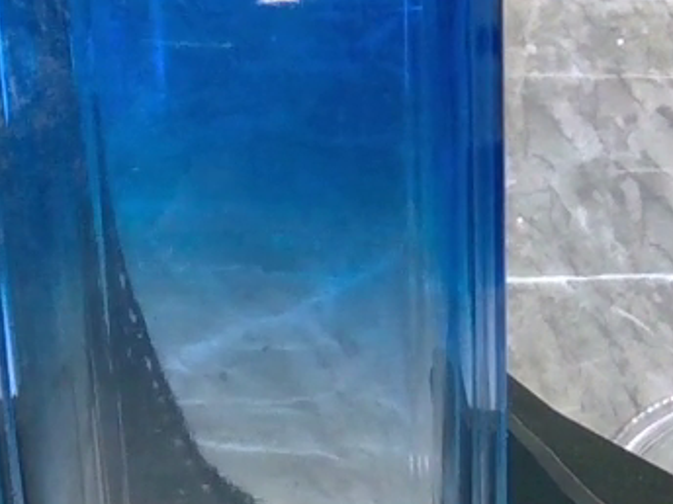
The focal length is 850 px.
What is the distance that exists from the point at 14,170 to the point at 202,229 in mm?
22

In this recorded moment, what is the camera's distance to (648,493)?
82 mm

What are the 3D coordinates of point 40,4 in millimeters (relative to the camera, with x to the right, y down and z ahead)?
(-32, -26, 89)

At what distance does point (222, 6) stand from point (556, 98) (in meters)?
0.26

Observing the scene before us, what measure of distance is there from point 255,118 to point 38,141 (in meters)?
0.02

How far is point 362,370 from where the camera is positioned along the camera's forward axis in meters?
0.10

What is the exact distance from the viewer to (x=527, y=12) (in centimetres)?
32.2

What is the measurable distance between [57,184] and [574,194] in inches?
10.55

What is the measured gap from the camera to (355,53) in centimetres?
9.1

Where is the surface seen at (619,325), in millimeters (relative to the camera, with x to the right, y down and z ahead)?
(110, 29, 339)

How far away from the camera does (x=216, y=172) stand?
3.72 inches

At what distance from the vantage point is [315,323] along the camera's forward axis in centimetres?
10.2

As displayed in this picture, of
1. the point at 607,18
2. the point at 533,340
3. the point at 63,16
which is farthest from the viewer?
the point at 533,340

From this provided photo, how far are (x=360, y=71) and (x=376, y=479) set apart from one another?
5.0cm

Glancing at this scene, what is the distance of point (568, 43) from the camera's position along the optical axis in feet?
1.06

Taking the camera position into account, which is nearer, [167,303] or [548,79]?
[167,303]

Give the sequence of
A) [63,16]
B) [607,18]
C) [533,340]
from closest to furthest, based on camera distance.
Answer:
[63,16] < [607,18] < [533,340]

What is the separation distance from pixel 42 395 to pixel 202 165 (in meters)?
0.04

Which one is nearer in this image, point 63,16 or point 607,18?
point 63,16

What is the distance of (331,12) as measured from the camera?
0.293 feet

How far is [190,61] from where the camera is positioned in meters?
0.09

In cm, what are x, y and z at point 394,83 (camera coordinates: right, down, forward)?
(0.6, -1.8, 9.2)
